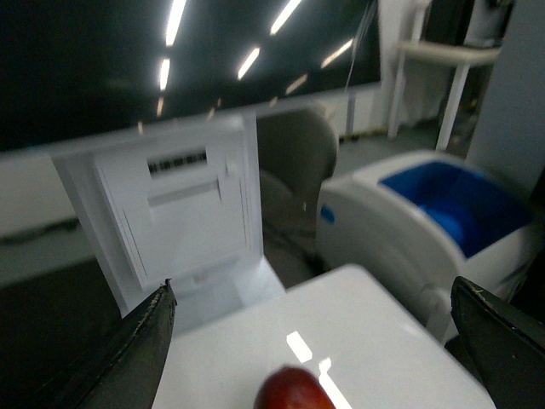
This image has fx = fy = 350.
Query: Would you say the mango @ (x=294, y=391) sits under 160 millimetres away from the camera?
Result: no
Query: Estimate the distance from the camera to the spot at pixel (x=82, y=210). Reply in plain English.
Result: Somewhere near 286 millimetres.
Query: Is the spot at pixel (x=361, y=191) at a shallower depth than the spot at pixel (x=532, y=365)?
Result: no
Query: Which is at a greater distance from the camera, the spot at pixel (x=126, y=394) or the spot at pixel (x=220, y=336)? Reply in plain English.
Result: The spot at pixel (x=220, y=336) is further.
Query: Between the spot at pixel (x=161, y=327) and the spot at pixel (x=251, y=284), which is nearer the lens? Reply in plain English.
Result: It looks like the spot at pixel (x=161, y=327) is nearer.
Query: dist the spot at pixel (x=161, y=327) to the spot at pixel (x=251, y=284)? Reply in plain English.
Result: Somewhere around 333 millimetres.
